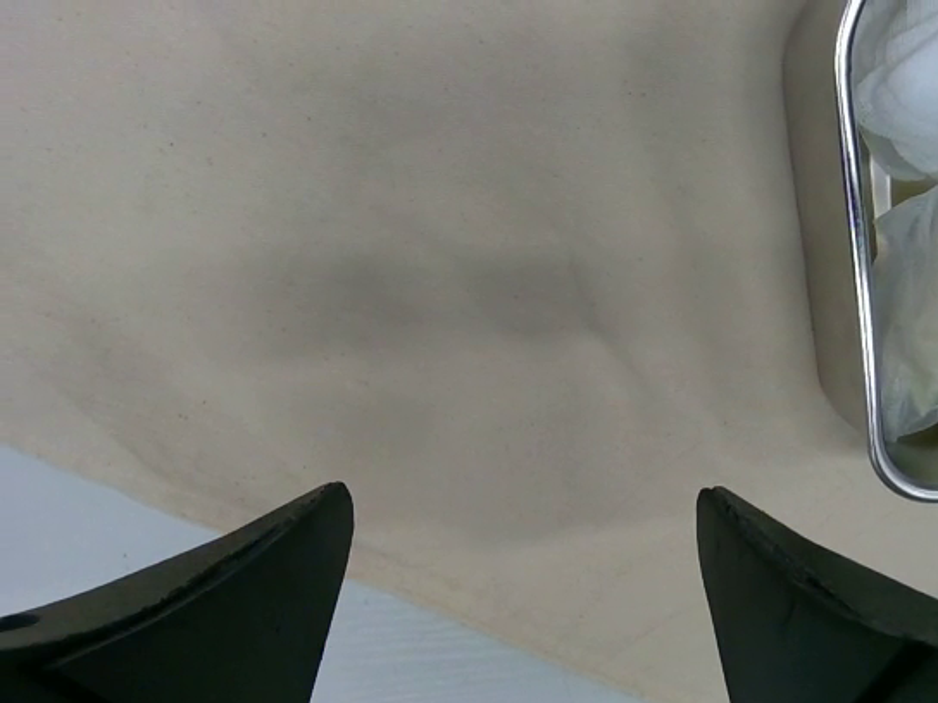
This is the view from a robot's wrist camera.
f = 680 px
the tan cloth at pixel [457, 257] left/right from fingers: left 0.9 in
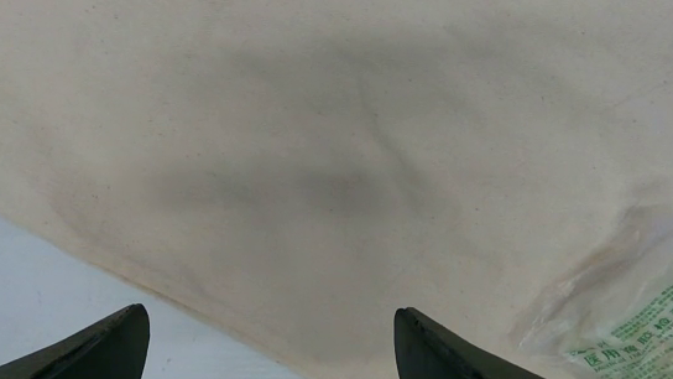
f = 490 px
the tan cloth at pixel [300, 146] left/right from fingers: right 0.3 in
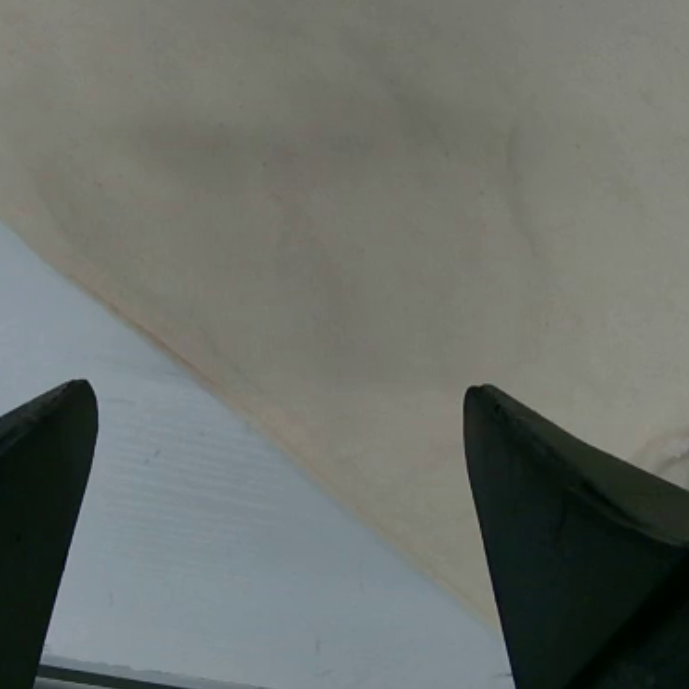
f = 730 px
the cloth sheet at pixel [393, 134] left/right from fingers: right 1.2 in
